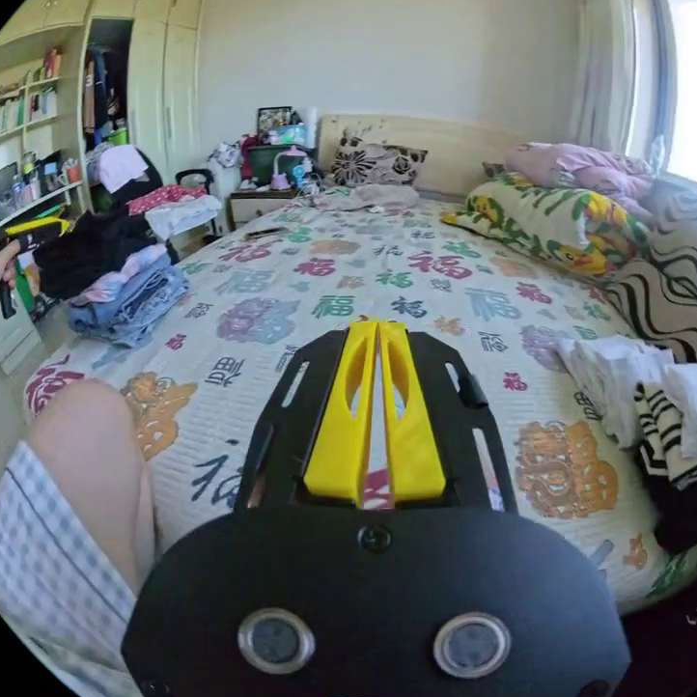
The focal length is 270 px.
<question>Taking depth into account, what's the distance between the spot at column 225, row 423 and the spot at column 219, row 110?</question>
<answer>2692 millimetres.</answer>
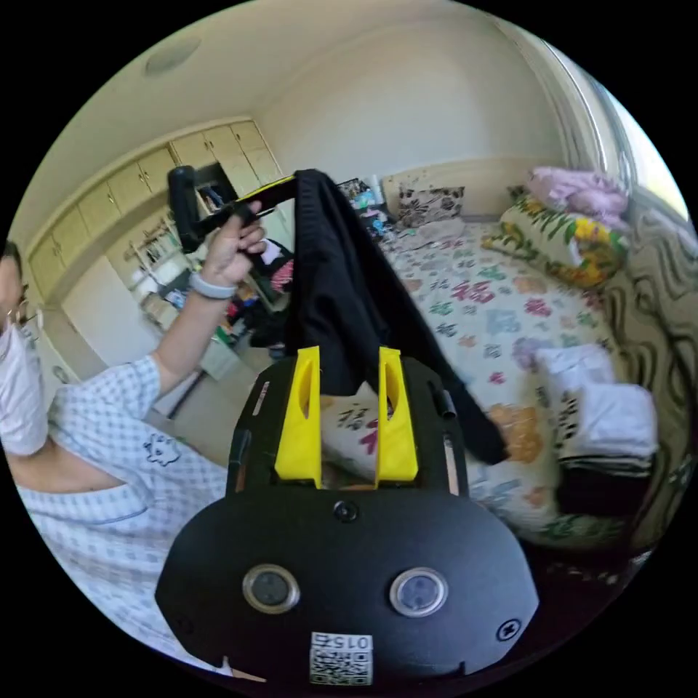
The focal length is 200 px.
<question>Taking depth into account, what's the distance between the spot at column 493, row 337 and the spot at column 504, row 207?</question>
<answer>1546 millimetres.</answer>
